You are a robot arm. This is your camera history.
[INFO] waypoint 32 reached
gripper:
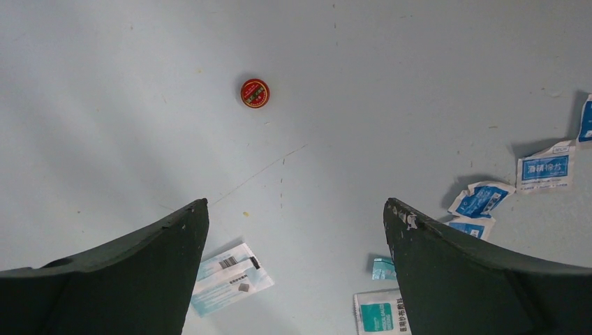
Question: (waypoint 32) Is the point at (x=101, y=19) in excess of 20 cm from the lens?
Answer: Yes.

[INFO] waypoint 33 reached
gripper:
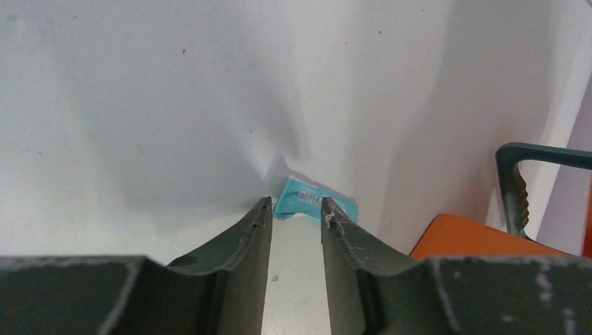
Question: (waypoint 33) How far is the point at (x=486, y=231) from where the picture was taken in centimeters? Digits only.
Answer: 24.3

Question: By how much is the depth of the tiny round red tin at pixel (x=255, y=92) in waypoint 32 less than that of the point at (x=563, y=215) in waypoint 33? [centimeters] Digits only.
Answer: 27.8

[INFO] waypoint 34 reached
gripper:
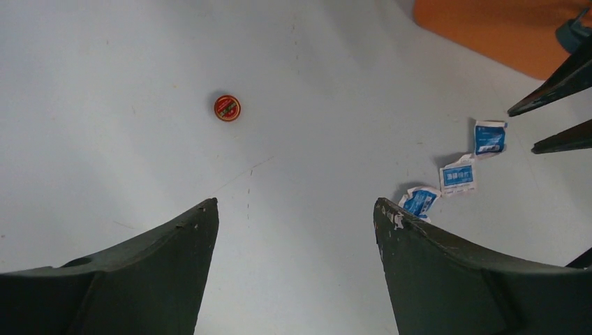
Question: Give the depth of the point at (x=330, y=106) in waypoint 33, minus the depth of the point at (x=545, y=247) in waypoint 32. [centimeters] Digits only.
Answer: -13.6

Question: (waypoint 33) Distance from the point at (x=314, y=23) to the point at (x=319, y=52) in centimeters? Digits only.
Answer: 1.3

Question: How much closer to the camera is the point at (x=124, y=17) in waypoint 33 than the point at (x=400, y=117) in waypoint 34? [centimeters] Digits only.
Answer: 24.3

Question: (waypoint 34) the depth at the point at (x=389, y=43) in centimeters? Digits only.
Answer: 33.3

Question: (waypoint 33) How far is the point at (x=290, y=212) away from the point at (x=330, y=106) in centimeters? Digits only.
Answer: 6.0

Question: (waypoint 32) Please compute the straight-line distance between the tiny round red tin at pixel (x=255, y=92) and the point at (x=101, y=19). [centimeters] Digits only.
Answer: 15.3

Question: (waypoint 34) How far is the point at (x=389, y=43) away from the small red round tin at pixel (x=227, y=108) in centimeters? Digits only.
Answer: 19.2

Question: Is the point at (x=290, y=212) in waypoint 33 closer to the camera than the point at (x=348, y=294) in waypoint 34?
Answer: Yes.

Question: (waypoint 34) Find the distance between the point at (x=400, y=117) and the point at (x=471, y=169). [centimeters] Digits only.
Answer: 11.1

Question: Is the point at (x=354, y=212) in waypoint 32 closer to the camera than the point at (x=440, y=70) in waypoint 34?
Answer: Yes.

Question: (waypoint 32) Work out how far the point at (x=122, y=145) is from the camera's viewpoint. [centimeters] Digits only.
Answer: 29.8

